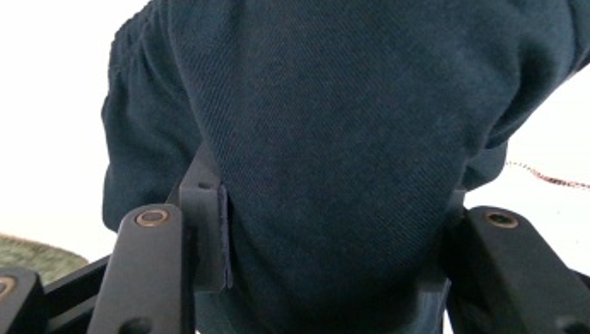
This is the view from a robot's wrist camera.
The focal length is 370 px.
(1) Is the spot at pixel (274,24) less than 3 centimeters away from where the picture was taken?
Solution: No.
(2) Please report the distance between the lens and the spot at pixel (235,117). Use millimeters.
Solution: 80 millimeters.
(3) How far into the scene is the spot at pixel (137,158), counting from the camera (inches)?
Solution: 4.9 inches.
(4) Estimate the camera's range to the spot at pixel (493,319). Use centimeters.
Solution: 6.2 centimeters.
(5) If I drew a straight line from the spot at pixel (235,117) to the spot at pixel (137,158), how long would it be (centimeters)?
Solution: 6.2 centimeters.
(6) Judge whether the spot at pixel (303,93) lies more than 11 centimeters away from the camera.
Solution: No.
